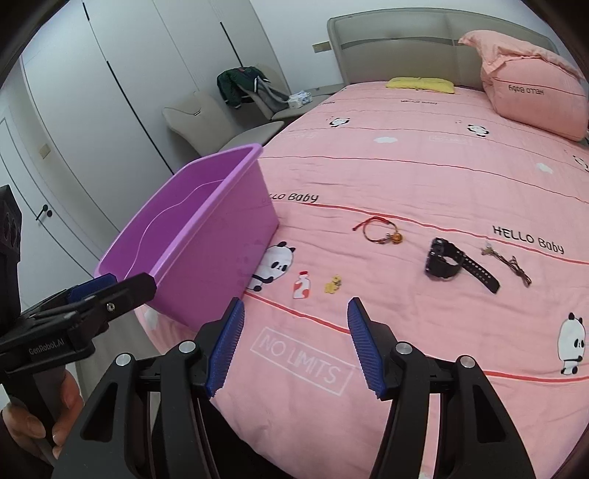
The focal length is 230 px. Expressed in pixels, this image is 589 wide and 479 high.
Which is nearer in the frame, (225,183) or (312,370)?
(312,370)

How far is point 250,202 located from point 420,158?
47.5 centimetres

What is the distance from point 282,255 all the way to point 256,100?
4.743ft

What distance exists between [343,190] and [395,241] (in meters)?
0.203

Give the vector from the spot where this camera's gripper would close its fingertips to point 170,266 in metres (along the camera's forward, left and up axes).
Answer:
(0.106, 0.148, 0.019)

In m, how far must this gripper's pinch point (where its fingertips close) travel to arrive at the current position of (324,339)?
0.195

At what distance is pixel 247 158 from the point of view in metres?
0.352

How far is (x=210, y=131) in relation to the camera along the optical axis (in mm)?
1218

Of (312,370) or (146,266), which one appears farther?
(146,266)

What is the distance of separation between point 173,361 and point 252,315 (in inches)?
12.18

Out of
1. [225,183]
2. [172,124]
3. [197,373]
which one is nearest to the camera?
[197,373]

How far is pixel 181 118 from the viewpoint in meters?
1.061

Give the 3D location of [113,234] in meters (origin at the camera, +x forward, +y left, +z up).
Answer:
(1.400, 1.493, 0.139)

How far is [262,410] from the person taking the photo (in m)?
0.256

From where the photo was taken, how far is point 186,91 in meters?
1.130

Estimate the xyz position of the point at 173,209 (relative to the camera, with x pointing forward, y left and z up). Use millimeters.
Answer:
(471, 289, 99)

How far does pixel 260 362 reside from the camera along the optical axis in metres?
0.304

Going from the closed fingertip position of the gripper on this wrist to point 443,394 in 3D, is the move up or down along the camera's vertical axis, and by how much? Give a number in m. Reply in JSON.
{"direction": "down", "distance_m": 0.018}

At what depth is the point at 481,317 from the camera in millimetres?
226

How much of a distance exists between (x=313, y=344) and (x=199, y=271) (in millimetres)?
189

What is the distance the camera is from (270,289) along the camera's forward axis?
392mm

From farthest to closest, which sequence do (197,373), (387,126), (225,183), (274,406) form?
1. (387,126)
2. (225,183)
3. (274,406)
4. (197,373)

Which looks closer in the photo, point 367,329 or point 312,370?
point 367,329

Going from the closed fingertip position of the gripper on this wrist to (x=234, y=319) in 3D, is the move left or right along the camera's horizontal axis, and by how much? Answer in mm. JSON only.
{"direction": "left", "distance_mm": 30}

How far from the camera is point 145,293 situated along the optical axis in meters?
0.118

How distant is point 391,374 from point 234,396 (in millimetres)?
305

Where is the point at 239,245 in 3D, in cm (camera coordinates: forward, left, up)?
(37.6, 9.6, 1.0)
